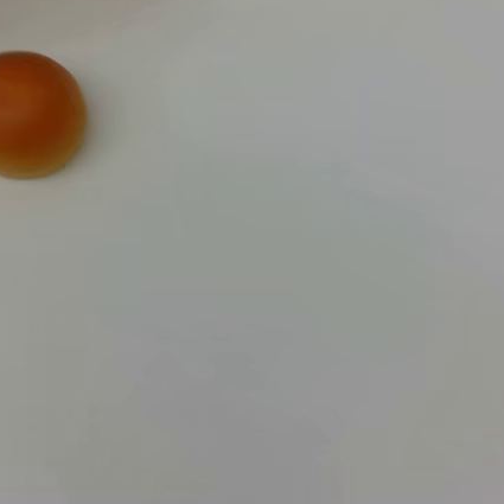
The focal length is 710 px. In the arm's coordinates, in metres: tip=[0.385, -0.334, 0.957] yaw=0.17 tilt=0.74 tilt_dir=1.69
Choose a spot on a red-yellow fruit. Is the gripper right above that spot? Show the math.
Red-yellow fruit: at (19, 112)
Where the gripper would land: (204, 456)
Gap right in the picture ≈ -0.089 m
Gap up in the picture ≈ 0.158 m
Picture right, in the arm's axes = (cos(yaw), sin(yaw)) = (cos(0.17), sin(0.17)) = (0.986, 0.169)
Picture up, in the arm's axes = (-sin(yaw), cos(yaw)) = (-0.169, 0.986)
Move = gap right * picture right + gap up * picture up = -0.089 * (0.986, 0.169) + 0.158 * (-0.169, 0.986) = (-0.114, 0.141) m
Target = tip + move = (0.385, -0.334) + (-0.114, 0.141) = (0.271, -0.193) m
Length of the move = sqrt((-0.114)^2 + 0.141^2) = 0.181 m
Lined up (within 0.02 m)? 0.181 >= 0.02, so no
